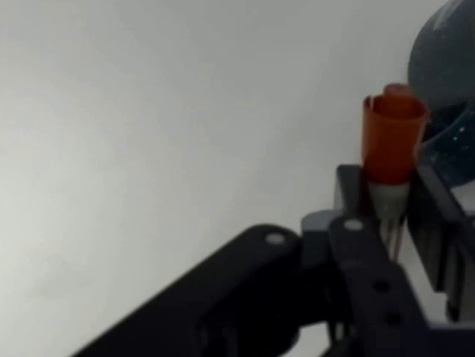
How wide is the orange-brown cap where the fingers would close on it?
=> 1.7 cm
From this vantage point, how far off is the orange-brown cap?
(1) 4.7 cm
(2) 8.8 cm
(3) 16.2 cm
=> 3
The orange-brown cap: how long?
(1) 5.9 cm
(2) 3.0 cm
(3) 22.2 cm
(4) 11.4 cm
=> 2
